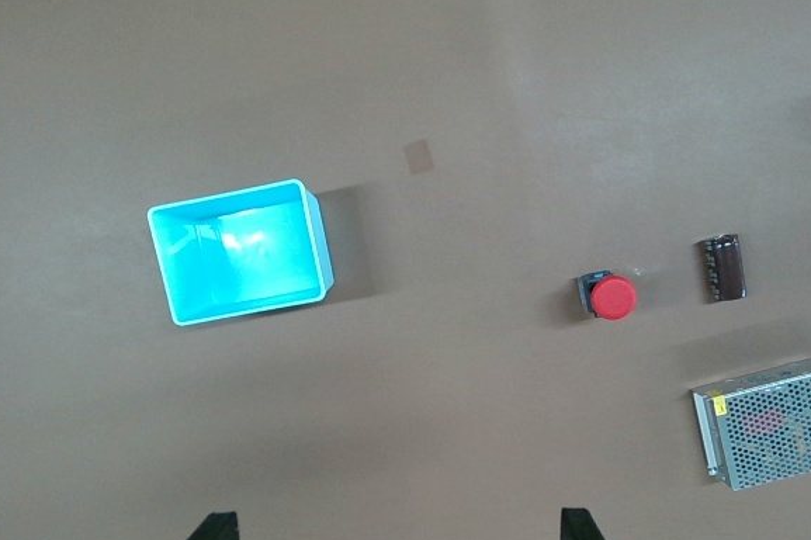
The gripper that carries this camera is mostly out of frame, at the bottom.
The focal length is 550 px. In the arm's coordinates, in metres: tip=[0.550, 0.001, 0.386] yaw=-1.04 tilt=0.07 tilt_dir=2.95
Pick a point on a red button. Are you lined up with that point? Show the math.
Red button: at (612, 296)
Going straight down, the gripper lands at: (446, 321)
Gap right in the picture ≈ 0.147 m
Gap up in the picture ≈ 0.033 m
Picture right, in the arm's axes = (cos(yaw), sin(yaw)) = (cos(-1.04), sin(-1.04)) = (0.506, -0.862)
Picture up, in the arm's axes = (-sin(yaw), cos(yaw)) = (0.862, 0.506)
Move = gap right · picture right + gap up · picture up = 0.147 · (0.506, -0.862) + 0.033 · (0.862, 0.506) = (0.103, -0.110) m
Goal = tip + move = (0.550, 0.001) + (0.103, -0.110) = (0.653, -0.109) m
Distance to move = √(0.103² + (-0.110)²) = 0.151 m
Lined up (within 0.02 m)? 0.151 ≥ 0.02, so no
